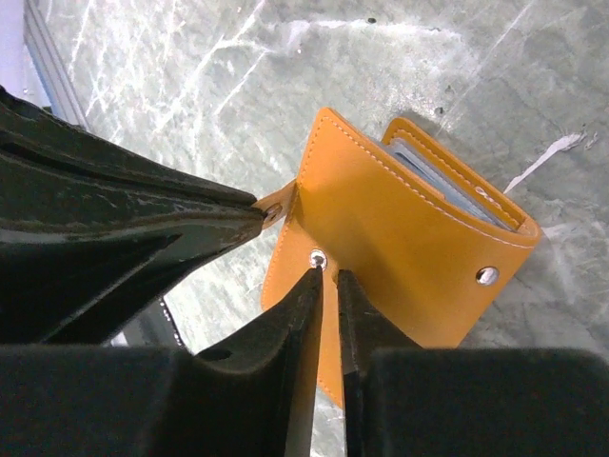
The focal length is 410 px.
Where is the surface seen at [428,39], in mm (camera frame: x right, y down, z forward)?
(42, -63, 134)

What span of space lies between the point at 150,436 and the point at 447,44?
137 millimetres

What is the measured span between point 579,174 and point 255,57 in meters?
0.159

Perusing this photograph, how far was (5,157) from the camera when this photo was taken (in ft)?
0.272

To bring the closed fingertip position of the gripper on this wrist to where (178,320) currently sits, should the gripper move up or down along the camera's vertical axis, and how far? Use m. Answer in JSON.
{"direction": "down", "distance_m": 0.057}

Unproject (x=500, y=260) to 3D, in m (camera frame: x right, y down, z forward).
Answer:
(0.056, 0.009, 0.114)

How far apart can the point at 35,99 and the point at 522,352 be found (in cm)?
68.4

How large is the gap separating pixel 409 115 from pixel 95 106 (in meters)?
0.364

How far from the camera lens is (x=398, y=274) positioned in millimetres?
133

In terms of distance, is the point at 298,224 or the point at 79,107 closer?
the point at 298,224

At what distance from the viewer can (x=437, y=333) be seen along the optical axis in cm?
13.3

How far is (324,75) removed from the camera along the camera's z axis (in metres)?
0.174

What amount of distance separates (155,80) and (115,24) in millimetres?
82

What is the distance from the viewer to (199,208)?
0.406 feet

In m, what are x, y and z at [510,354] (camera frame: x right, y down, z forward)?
(0.016, 0.010, 0.031)

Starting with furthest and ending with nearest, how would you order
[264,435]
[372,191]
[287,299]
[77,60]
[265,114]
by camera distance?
[77,60] > [265,114] > [372,191] > [287,299] > [264,435]

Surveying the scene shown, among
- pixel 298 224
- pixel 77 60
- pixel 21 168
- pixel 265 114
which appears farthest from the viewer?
pixel 77 60

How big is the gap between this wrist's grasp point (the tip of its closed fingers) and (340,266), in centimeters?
0.6

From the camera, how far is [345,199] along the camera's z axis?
142 millimetres

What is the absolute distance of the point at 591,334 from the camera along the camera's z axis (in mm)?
111

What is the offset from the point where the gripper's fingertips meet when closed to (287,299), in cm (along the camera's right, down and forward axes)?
(-1.4, 0.1, -3.9)

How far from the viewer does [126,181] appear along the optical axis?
0.357 ft

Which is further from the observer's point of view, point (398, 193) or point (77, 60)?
point (77, 60)

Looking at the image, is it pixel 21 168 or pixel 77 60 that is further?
pixel 77 60

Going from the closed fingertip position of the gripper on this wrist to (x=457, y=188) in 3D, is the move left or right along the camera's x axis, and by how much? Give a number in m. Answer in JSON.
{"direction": "right", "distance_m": 0.040}

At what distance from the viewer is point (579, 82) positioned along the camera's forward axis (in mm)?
102

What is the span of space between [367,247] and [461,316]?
3.8 centimetres
